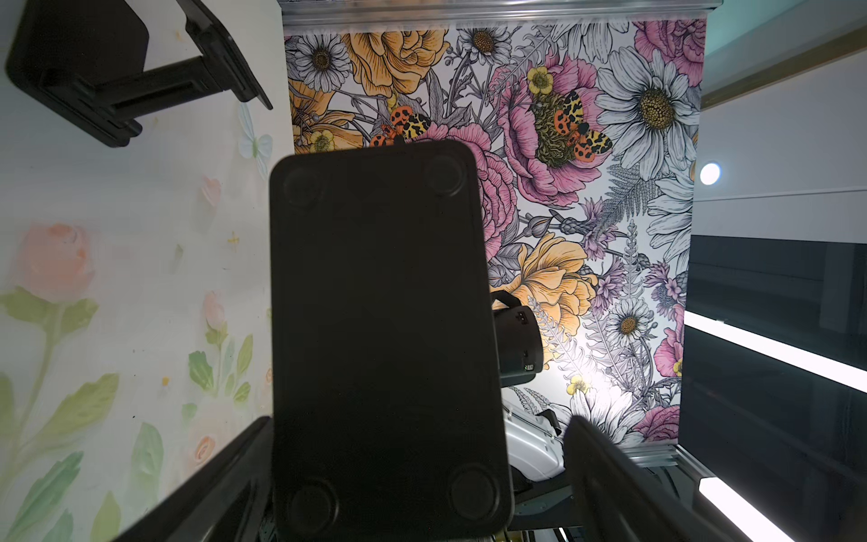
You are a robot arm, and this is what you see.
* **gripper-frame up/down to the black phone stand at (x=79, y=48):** Up 11.8 cm.
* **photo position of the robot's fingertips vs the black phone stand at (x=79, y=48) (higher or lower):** Lower.
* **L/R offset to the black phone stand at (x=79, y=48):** Left 24.4 cm.
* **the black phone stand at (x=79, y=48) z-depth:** 21.5 cm.
